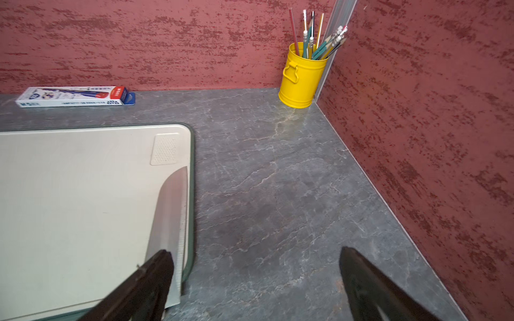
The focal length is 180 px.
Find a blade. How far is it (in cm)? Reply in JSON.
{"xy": [168, 226], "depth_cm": 25.1}
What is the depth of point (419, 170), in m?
0.32
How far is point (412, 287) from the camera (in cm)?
24.6
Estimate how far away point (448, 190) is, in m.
0.28
